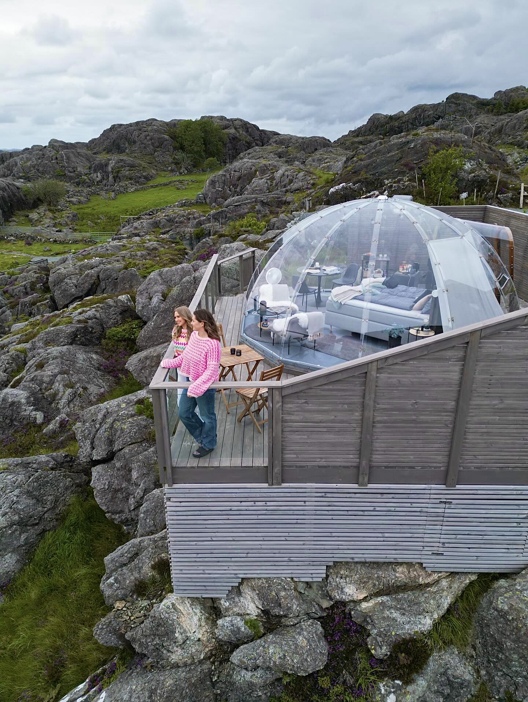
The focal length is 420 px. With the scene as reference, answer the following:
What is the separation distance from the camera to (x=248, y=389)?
20.6ft

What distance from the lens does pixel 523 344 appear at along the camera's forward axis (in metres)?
4.89

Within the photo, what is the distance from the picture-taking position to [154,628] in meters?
6.58

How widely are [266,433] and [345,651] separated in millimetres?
3532

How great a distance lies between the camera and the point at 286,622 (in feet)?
21.1

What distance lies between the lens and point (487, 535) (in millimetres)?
6055

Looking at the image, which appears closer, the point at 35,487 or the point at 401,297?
the point at 401,297

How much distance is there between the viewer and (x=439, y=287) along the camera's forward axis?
7.20m

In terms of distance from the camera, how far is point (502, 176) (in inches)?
1021

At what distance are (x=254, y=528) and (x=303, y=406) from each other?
2083mm

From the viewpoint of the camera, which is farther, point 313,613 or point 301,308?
point 301,308

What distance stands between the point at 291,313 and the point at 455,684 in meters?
6.14

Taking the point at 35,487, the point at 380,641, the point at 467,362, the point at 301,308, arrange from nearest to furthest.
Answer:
the point at 467,362 < the point at 380,641 < the point at 301,308 < the point at 35,487

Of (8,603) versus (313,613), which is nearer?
(313,613)

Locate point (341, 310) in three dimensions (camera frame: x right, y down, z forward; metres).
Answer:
(1.37, -0.71, 7.46)

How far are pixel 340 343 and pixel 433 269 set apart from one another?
6.94 feet

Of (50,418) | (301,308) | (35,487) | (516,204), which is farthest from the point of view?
(516,204)

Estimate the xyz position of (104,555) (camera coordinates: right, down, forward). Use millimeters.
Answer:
(-3524, 4527, 9273)

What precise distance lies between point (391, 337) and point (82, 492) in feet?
27.7

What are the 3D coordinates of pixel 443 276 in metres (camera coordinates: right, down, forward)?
(3.12, -1.29, 7.29)

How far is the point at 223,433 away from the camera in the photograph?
625 centimetres

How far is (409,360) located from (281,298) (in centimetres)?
391

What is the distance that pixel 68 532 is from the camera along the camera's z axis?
969cm
